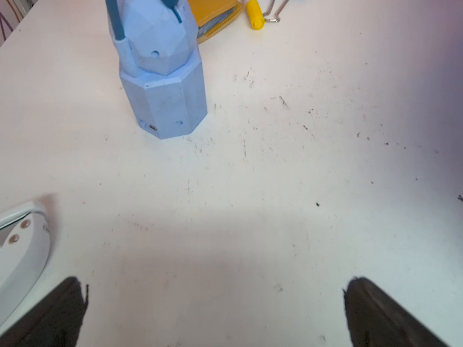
Operator: What sign is the white hole punch at (0, 267)'s horizontal offset from centre if rightward counts as positive, positive or negative?
Robot: Negative.
Operator: If the yellow cap at (255, 16) is handed over to where the white hole punch at (0, 267) sits, which way does it travel in the image, right or left?
Robot: Left.
Operator: Is the sign of range_to(the white hole punch at (0, 267)) minus range_to(the yellow cap at (255, 16)) positive or negative?
Robot: Negative.
